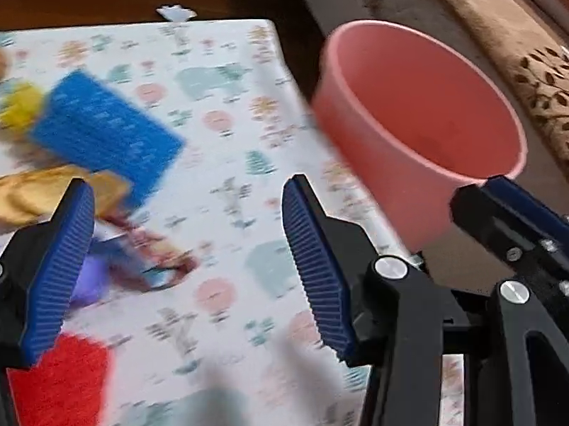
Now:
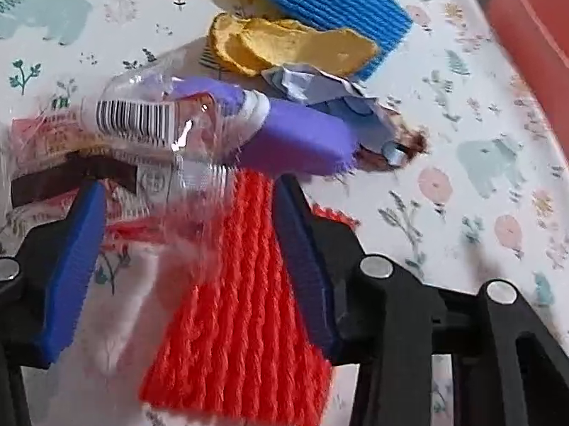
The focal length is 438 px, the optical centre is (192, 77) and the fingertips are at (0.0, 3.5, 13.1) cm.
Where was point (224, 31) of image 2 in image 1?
out of view
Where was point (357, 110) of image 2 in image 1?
[110, 247]
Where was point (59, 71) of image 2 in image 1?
out of view
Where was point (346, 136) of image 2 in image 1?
[104, 270]
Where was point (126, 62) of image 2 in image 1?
out of view
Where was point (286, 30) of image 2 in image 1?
[56, 177]
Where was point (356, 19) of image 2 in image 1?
[122, 155]
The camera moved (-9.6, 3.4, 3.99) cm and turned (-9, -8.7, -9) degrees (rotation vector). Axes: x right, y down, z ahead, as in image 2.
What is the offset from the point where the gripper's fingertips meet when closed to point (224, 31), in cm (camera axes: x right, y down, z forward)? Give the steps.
In image 1: out of view, so can't triangulate
Depth by eye ~ 20.0 cm
Right of the camera = (x - centre x) * depth / focal length = (224 - 192) * 20.0 / 438 = 1.5 cm
Down from the camera = (y - centre y) * depth / focal length = (31 - 77) * 20.0 / 438 = -2.1 cm
Offset = (right, down, depth) - fingertips = (1.5, -2.1, 20.0) - (0.0, 3.5, 13.1) = (1.5, -5.6, 6.9) cm
Is that point where the fingertips would close? no
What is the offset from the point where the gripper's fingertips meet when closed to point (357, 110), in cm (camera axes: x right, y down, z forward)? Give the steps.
In image 1: (110, 247)
Lens distortion: too large to triangulate
Depth by eye ~ 19.1 cm
Right of the camera ~ 7.6 cm
Down from the camera ~ 1.5 cm
Offset = (right, down, depth) - fingertips = (7.6, 1.5, 19.1) - (0.0, 3.5, 13.1) = (7.6, -2.0, 6.0) cm
Is that point where the fingertips would close? no
